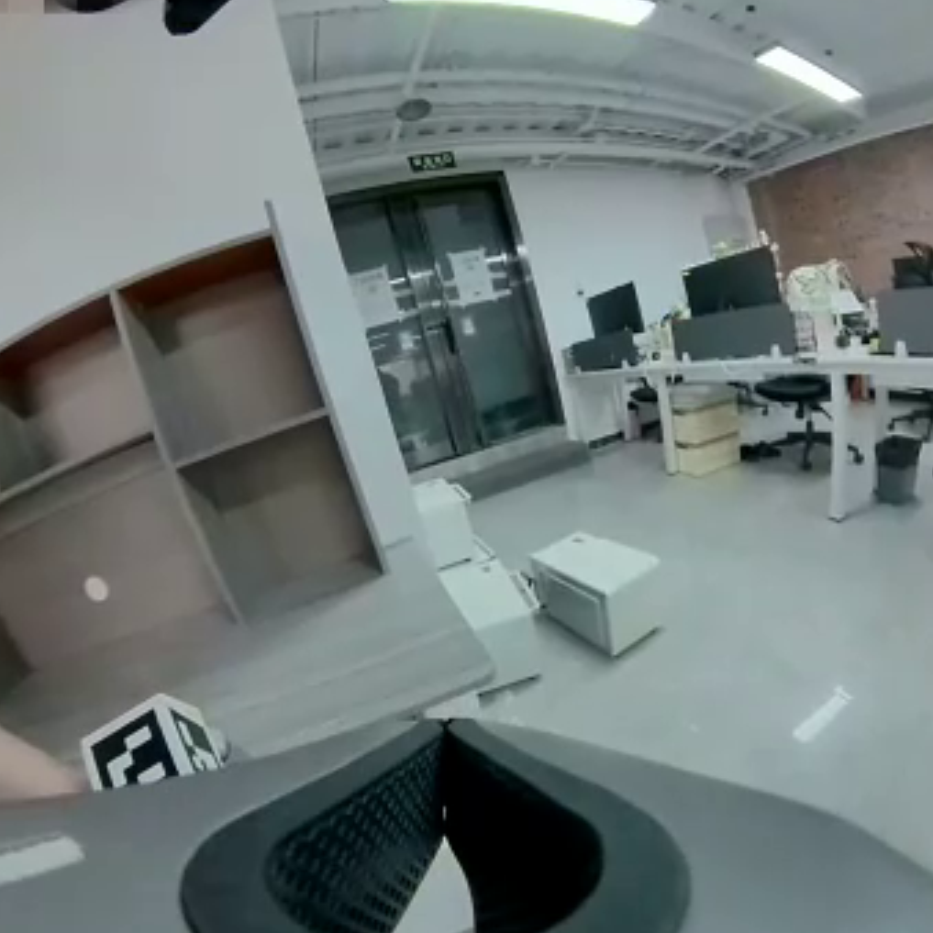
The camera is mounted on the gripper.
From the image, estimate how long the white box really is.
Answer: About 0.49 m
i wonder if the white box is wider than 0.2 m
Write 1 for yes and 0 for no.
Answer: 1
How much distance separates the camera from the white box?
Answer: About 1.21 m
